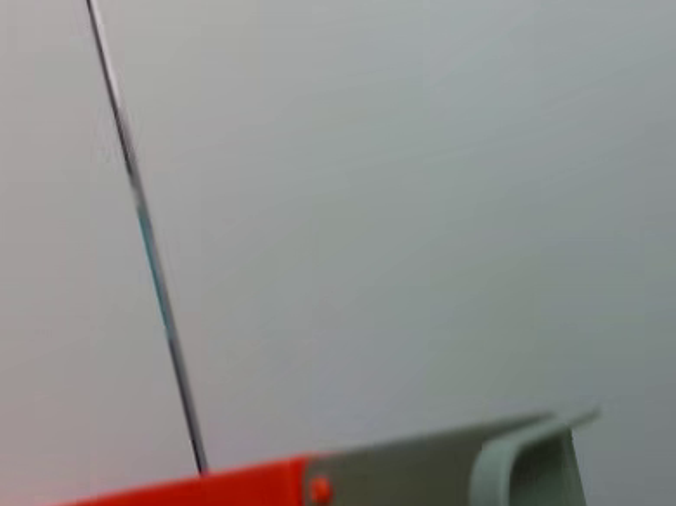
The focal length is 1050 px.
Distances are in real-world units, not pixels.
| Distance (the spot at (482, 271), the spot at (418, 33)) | 108mm. |
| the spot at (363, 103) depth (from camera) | 453mm. |
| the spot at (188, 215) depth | 429mm. |
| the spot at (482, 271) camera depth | 451mm. |
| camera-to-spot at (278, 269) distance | 433mm. |
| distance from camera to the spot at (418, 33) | 465mm. |
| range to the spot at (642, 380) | 457mm. |
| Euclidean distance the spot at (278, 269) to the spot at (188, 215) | 42mm. |
